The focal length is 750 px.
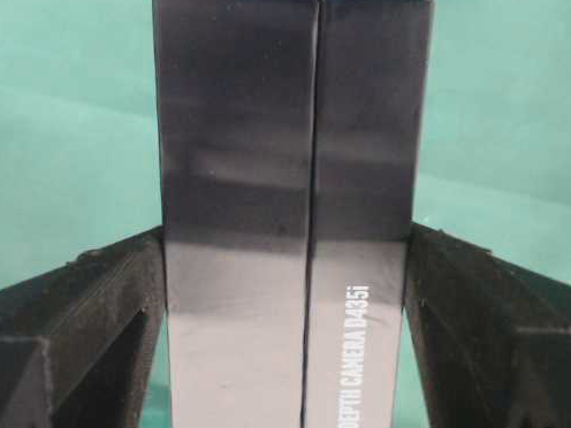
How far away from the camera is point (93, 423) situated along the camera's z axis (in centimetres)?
11.9

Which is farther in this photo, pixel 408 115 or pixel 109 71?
pixel 109 71

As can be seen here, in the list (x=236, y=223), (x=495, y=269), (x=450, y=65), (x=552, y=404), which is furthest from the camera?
(x=450, y=65)

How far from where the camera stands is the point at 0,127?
0.49m

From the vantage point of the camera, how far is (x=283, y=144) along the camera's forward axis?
0.448 feet

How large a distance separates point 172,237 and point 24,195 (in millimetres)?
389

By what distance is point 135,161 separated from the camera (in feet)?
1.62

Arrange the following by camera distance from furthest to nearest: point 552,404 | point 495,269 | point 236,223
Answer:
point 236,223
point 495,269
point 552,404

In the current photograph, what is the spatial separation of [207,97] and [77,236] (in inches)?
15.58

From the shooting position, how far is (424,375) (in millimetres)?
135

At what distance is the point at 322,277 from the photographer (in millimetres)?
148

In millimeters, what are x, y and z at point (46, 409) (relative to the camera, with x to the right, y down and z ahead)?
(-29, 24, 91)

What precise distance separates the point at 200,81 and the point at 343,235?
0.131 ft

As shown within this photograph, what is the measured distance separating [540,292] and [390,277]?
45 millimetres

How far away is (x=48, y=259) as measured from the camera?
0.51m

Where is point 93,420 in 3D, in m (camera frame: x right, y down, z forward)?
(-0.031, 0.033, 0.120)

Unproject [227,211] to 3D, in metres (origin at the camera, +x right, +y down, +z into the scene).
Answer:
(-0.011, -0.001, 0.142)

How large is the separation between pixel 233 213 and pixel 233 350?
33 millimetres

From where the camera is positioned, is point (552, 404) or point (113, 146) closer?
point (552, 404)

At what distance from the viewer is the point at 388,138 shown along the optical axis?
13.7 cm

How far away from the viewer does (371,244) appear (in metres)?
0.14

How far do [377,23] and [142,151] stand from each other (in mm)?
378
